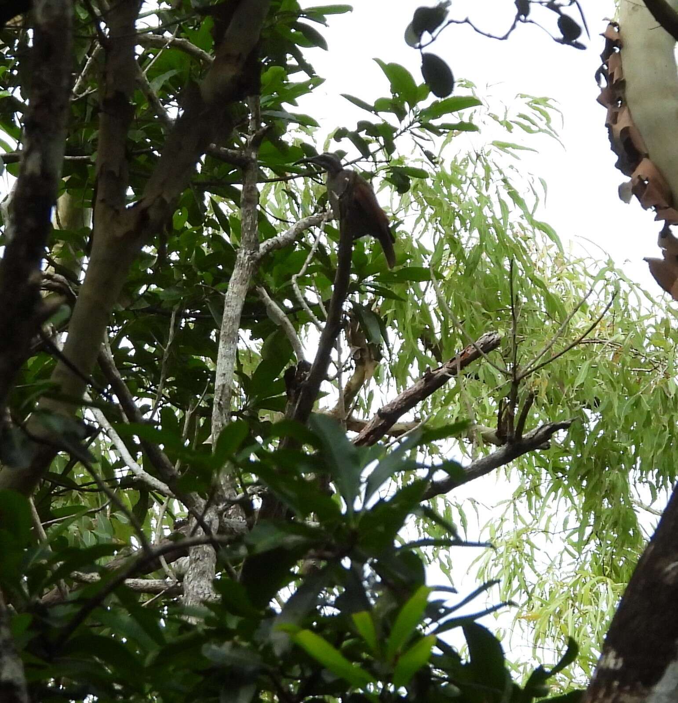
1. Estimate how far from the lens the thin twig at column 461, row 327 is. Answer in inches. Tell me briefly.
The thin twig at column 461, row 327 lies at roughly 132.2 in from the camera.
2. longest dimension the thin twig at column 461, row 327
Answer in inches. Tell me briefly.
The longest measurement of the thin twig at column 461, row 327 is around 13.5 in.
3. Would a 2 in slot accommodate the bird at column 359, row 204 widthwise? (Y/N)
N
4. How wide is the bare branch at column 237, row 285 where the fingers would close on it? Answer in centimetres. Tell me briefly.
The bare branch at column 237, row 285 is approximately 4.9 cm in width.
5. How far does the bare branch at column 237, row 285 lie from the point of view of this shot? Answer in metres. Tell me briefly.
In camera coordinates, the bare branch at column 237, row 285 has a depth of 3.115 m.
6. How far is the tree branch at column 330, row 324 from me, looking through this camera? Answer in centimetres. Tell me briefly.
The distance between the lens and the tree branch at column 330, row 324 is 248.7 cm.
